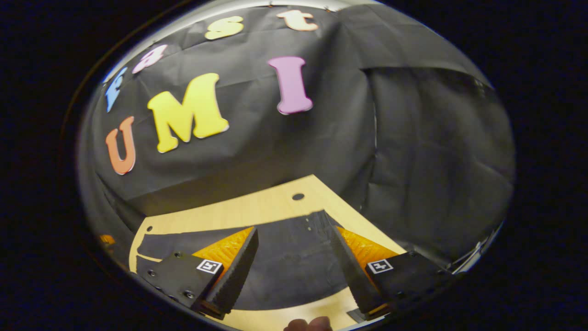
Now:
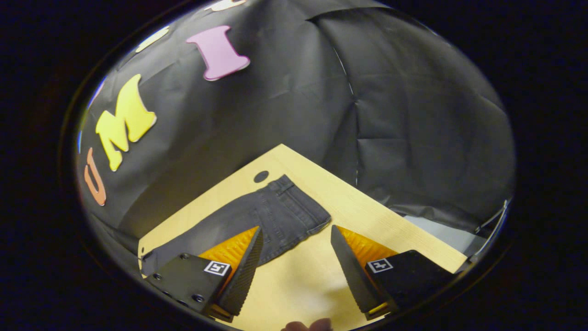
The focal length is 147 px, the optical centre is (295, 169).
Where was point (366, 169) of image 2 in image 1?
[368, 207]
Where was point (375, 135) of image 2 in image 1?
[382, 181]
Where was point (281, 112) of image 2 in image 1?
[321, 152]
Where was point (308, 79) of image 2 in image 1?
[348, 130]
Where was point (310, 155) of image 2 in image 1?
[331, 187]
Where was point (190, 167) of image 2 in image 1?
[242, 174]
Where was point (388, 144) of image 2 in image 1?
[390, 189]
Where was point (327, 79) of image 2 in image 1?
[361, 132]
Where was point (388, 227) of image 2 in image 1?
[373, 239]
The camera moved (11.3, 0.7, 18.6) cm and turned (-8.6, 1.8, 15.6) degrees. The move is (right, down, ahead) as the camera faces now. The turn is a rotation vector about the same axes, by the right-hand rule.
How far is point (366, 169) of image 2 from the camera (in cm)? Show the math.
Match in image 1: (368, 207)
Lens distortion: too large to triangulate
Estimated depth ≈ 78.2 cm
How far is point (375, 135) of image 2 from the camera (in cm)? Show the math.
Match in image 1: (382, 181)
Lens distortion: too large to triangulate
Estimated depth ≈ 62.7 cm
